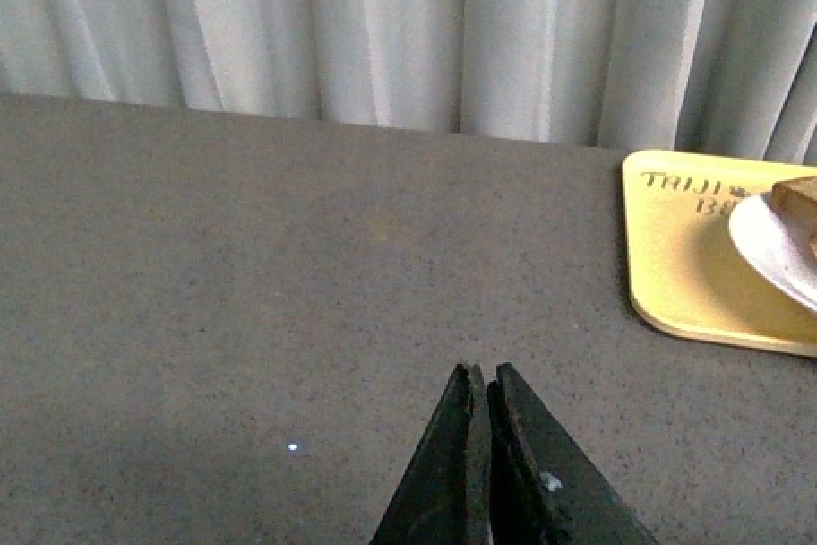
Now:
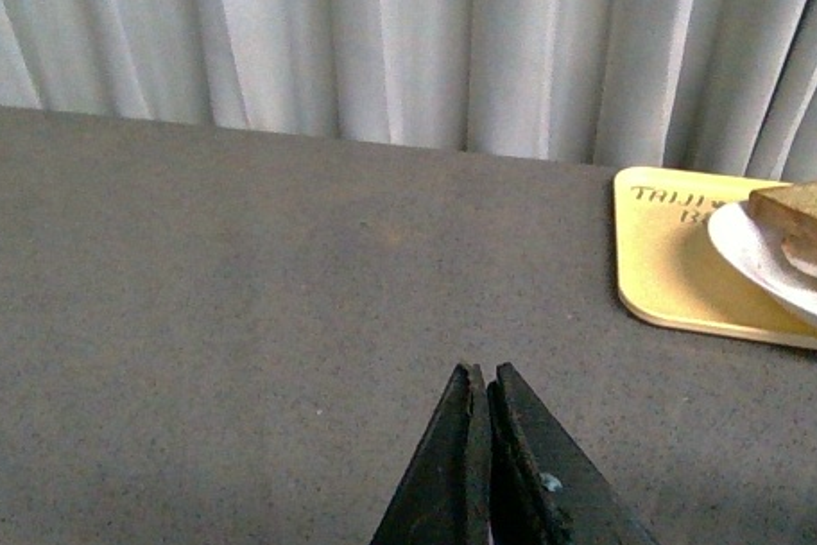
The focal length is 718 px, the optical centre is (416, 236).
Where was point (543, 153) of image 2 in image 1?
[543, 134]
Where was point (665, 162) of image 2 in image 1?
[677, 143]
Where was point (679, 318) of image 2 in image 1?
[698, 327]
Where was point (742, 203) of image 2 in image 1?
[765, 195]
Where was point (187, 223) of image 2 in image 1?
[151, 220]
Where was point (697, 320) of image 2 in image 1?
[718, 329]
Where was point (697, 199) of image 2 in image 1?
[714, 186]
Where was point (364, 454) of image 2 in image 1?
[344, 497]
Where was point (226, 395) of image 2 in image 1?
[187, 425]
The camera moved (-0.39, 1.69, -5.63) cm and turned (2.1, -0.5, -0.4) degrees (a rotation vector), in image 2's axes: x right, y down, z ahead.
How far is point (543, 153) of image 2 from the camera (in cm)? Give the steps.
In image 1: (543, 134)
Lens distortion: small
With the camera's turn undone = (543, 134) rotated by (-2.1, 0.5, 0.4) degrees = (550, 161)
Shift in y = 161 - 153 = 8 px, too small to triangulate
Depth ~ 71.8 cm
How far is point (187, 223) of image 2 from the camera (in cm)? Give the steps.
In image 1: (151, 220)
Lens distortion: small
With the camera's turn undone = (151, 220) rotated by (-2.1, 0.5, 0.4) degrees = (158, 245)
Shift in x = 158 - 187 = -29 px
Pixels from centre = 158 - 416 = -258 px
Depth = (focal length * move right - pixels from centre * move ahead) / shift = (718 * (-0.39) - (-258) * (-5.63)) / (-29) = (-280.02 - 1452.54) / (-29) = -1732.56 / (-29) = 59.7 cm
